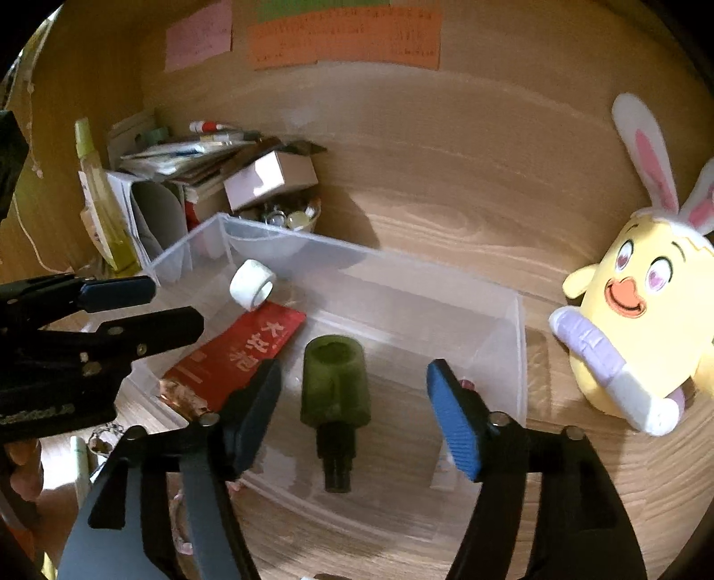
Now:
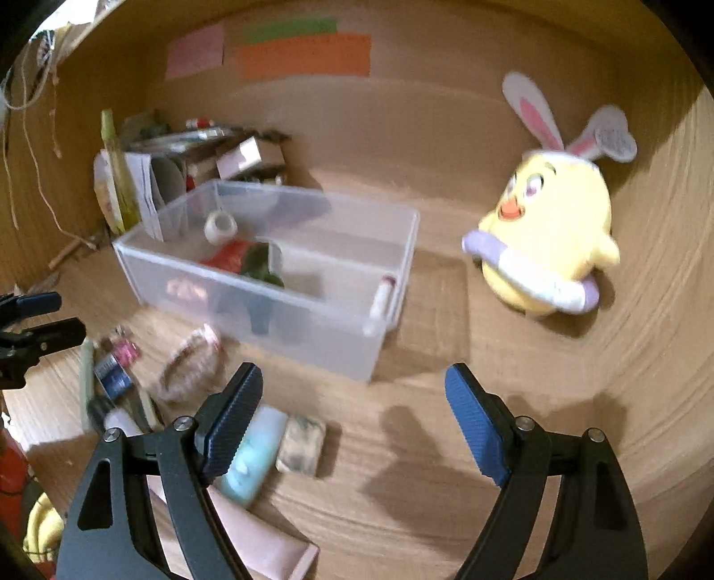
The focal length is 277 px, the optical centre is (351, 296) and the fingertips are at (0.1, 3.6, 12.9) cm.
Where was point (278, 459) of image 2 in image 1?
out of view
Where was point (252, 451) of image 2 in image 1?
out of view
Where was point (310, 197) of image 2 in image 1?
[359, 252]
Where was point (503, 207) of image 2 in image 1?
[614, 288]
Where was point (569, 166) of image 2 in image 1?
[696, 249]
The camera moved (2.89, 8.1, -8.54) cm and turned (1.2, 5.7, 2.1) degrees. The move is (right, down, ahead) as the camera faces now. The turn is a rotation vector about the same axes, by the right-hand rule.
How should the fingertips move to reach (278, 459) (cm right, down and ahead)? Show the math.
Match in image 1: out of view, so can't triangulate
Depth by eye ≈ 14.1 cm
Right of the camera ≈ -4.4 cm
Down from the camera ≈ 9.8 cm
From the fingertips = (right, down, depth) - fingertips = (-4.4, 9.8, 14.1) - (0.1, 3.6, 12.9) = (-4.5, 6.2, 1.2) cm
Between the fingers? no
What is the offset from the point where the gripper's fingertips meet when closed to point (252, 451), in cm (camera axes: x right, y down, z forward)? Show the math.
Match in image 1: out of view, so can't triangulate
Depth by eye ≈ 13.9 cm
Right of the camera ≈ -5.9 cm
Down from the camera ≈ 9.3 cm
From the fingertips = (right, down, depth) - fingertips = (-5.9, 9.3, 13.9) - (0.1, 3.6, 12.9) = (-6.0, 5.7, 1.0) cm
Between the fingers? no
